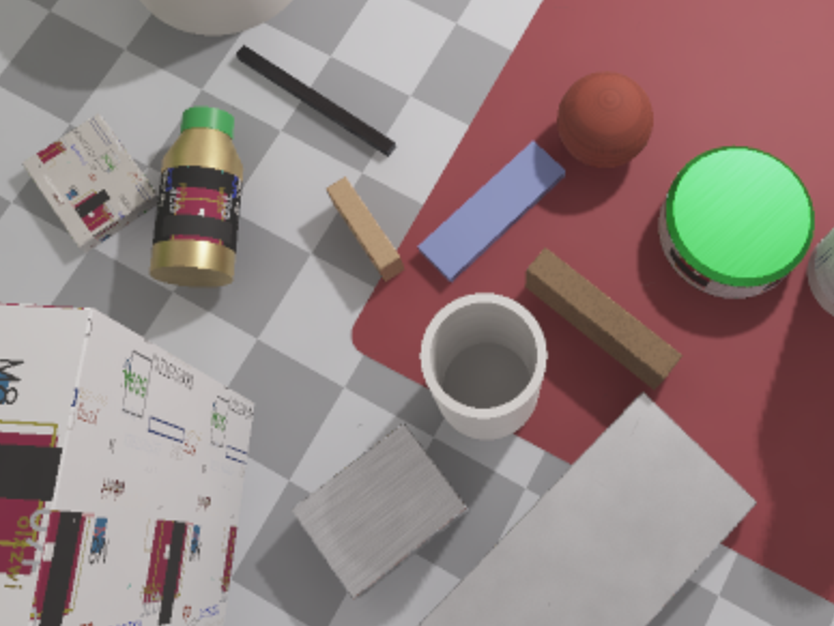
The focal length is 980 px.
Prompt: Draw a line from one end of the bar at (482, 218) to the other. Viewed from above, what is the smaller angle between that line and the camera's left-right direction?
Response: Approx. 43°

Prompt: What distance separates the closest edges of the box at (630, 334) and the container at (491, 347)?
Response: Approx. 1.2in

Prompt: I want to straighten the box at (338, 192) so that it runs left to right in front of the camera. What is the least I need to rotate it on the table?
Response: Approx. 57°

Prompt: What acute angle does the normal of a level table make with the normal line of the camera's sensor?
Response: Approx. 14°

